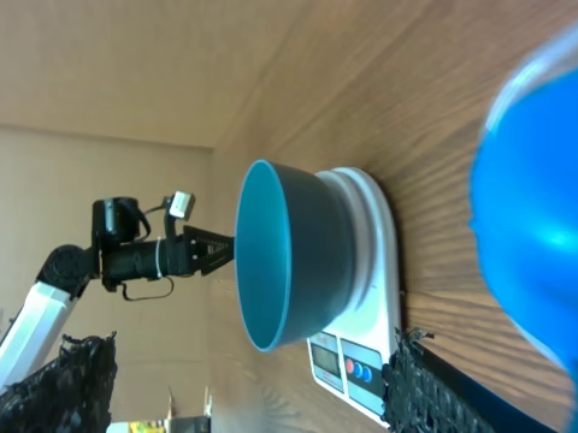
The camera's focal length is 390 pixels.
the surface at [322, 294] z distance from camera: 29 cm
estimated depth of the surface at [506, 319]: 24 cm
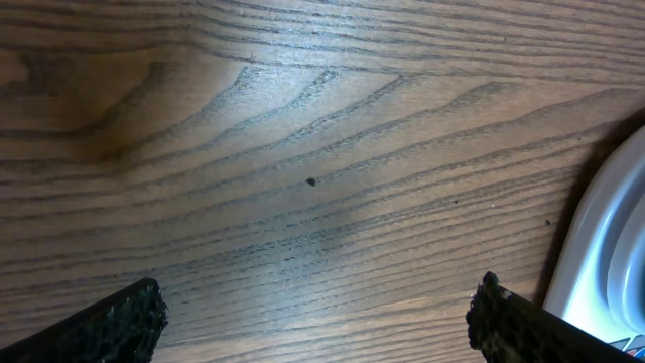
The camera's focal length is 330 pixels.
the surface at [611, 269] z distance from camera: 18 cm
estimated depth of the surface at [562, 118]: 17 cm
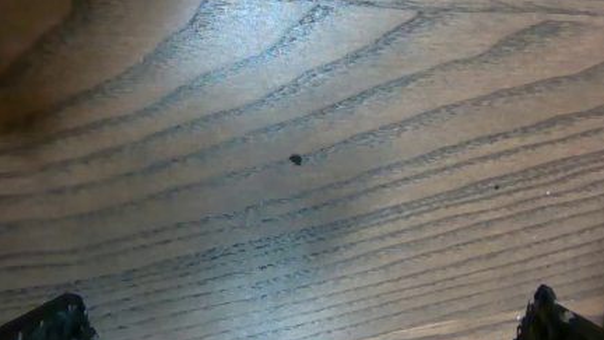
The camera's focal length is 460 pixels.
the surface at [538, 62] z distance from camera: 15 cm
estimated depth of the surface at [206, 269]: 15 cm
